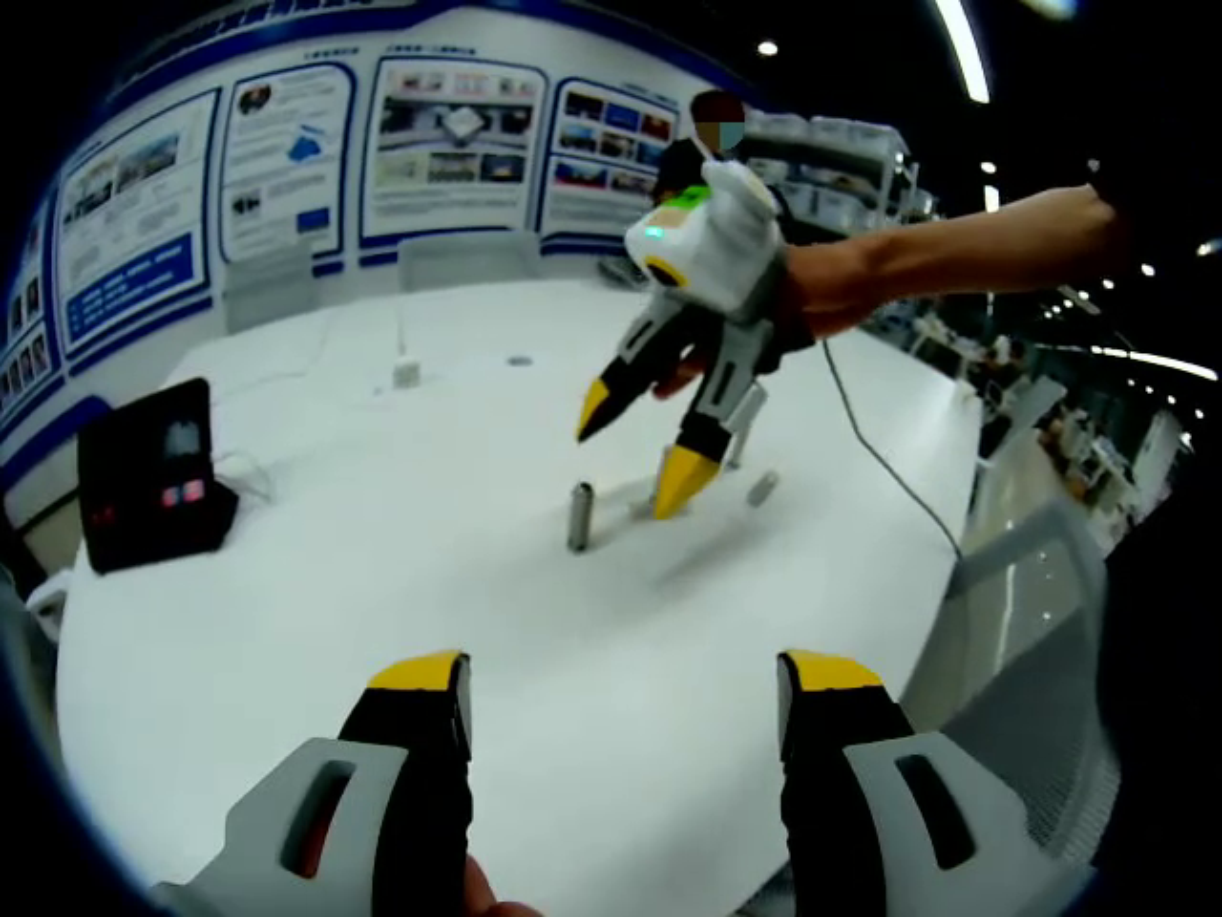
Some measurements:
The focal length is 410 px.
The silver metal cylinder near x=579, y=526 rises 5.5 cm from the table.
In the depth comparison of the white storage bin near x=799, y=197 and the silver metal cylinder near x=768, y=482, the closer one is the silver metal cylinder.
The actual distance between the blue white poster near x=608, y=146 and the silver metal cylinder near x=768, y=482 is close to 250.7 cm.
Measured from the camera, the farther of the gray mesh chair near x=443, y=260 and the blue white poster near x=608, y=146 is the blue white poster.
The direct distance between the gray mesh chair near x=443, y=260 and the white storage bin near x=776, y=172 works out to 245.6 cm.
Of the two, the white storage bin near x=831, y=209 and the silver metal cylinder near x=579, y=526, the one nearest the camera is the silver metal cylinder.
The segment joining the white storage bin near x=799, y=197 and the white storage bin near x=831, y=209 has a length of 25.1 cm.
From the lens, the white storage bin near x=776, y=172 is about 209.8 cm away.
